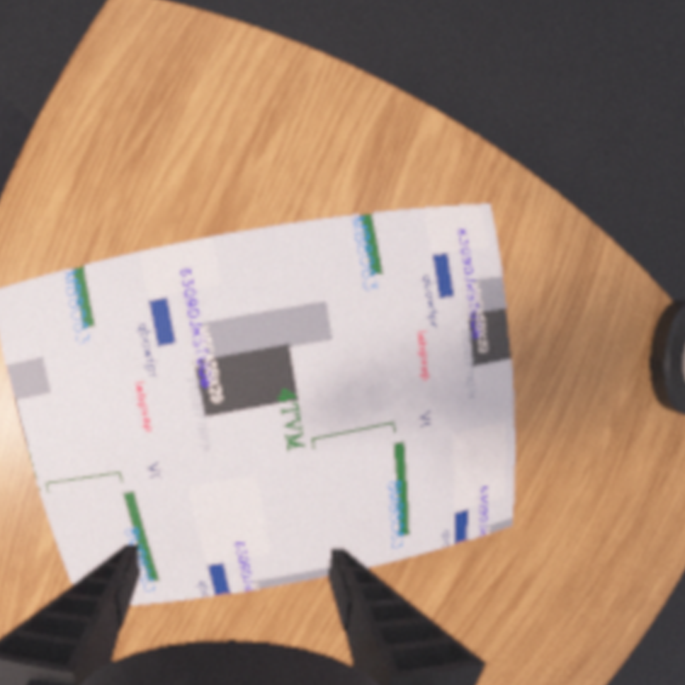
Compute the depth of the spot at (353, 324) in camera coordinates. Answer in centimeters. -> 25 centimeters or so.
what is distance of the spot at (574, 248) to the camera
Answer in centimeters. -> 29 centimeters from the camera.
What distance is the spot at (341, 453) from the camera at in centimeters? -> It's about 26 centimeters away.
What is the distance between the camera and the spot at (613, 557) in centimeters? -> The camera is 33 centimeters from the spot at (613, 557).
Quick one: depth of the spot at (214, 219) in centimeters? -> 23 centimeters.
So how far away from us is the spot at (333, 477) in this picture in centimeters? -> It's about 26 centimeters away.
